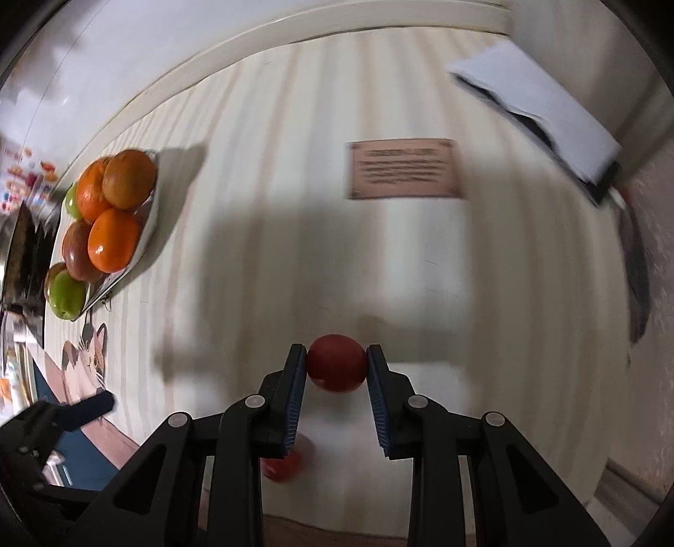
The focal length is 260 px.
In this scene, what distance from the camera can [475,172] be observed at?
0.452ft

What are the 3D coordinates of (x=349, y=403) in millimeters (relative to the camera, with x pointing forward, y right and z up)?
(135, 8, -66)

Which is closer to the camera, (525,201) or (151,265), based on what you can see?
(525,201)

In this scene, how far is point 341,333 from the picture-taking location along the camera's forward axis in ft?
0.47

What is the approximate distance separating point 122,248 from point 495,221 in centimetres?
28.0

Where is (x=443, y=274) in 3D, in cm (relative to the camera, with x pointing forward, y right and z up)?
(13.4, 6.0, 0.6)

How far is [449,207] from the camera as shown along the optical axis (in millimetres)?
139

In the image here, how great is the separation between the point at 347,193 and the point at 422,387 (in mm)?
123

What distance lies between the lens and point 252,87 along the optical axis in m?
0.21

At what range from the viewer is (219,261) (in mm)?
175

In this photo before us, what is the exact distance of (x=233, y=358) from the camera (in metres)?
0.16

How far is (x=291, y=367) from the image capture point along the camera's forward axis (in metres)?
0.09

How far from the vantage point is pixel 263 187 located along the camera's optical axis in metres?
0.18

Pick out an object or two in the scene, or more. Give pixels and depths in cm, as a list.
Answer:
- brown printed card (405, 168): 15.0 cm
- small red fruit (336, 363): 10.4 cm

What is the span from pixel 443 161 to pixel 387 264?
0.262 ft

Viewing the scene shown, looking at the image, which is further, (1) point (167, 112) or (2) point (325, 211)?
(1) point (167, 112)

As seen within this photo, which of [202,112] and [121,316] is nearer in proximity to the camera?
[121,316]

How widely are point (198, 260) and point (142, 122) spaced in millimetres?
360
